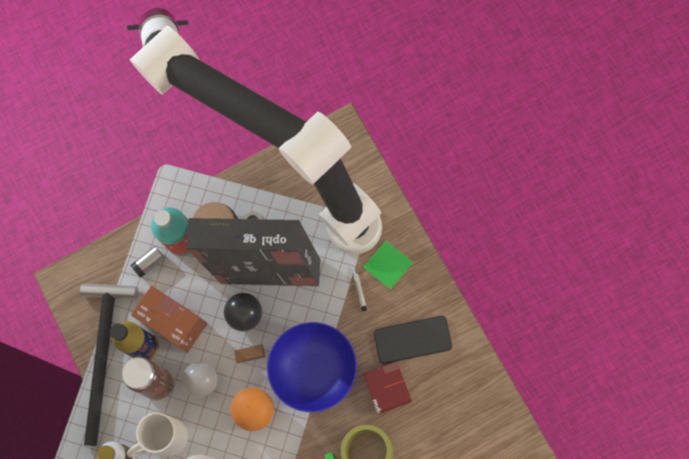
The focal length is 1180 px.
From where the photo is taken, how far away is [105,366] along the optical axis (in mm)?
2274

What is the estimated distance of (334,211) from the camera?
2120 mm

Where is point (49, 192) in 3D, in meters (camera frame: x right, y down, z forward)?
(-0.834, -0.105, 3.326)

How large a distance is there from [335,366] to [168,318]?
33.1cm

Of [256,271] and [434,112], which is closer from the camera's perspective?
[256,271]

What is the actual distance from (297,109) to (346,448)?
4.501 feet

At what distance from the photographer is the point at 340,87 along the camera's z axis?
10.871 feet

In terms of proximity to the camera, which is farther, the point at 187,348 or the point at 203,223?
the point at 187,348

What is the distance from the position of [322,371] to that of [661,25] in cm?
160.7

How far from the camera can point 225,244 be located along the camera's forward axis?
2025 mm

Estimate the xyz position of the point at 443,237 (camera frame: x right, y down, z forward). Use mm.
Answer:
(266, 22, 3168)

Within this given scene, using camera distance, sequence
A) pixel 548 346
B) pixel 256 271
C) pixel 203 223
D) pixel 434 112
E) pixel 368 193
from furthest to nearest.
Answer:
pixel 434 112
pixel 548 346
pixel 368 193
pixel 256 271
pixel 203 223

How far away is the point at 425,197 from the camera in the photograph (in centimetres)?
320.2

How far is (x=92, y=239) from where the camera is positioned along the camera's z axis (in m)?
3.276

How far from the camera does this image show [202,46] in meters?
3.393

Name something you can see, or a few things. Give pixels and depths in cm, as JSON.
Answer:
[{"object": "box", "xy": [169, 318], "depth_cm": 223.1}, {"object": "battery", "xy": [147, 262], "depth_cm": 230.4}]

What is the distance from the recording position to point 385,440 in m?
2.149

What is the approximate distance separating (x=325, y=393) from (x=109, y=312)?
0.454m
